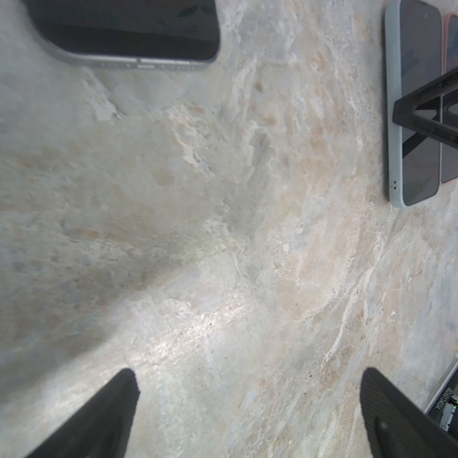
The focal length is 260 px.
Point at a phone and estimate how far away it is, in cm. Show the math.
Position in the image: (134, 34)
Edges: (36, 34), (220, 34)
Apparent span = 220 - 36 = 184 px
Physical span ≈ 6.9 cm
Depth = focal length * physical span / apparent span = 260 * 6.9 / 184 = 9.8 cm
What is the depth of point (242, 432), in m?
0.163
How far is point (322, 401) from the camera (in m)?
0.210
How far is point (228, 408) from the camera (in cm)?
15.4
